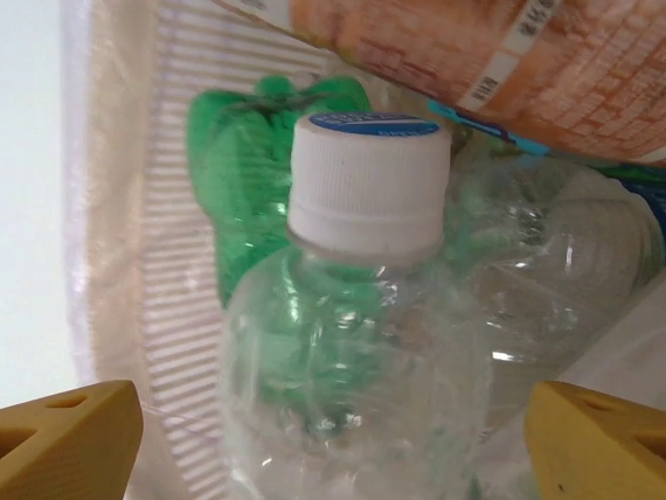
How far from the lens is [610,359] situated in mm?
106

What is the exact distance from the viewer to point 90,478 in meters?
0.08

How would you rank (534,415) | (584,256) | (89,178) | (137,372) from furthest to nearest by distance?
(137,372), (89,178), (584,256), (534,415)

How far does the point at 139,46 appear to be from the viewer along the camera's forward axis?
157mm

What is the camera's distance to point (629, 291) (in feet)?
0.38

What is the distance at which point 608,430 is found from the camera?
0.07m

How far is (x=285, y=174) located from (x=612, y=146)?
0.08 m

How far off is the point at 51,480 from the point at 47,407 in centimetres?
1.5

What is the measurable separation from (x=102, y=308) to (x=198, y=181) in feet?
0.29

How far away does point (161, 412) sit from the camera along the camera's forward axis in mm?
205

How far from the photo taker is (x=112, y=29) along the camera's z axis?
0.15 meters

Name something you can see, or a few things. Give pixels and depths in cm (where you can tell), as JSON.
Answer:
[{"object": "clear bottle", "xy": [356, 345]}, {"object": "green bottle", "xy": [240, 159], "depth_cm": 13.0}]

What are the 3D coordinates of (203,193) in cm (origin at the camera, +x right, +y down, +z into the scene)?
(-4.1, -1.8, 14.6)

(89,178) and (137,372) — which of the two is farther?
(137,372)

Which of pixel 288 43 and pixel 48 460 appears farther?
pixel 288 43

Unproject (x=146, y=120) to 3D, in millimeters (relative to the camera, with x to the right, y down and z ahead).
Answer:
(-72, -50, 175)

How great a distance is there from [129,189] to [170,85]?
45mm

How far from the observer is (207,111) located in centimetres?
13.7
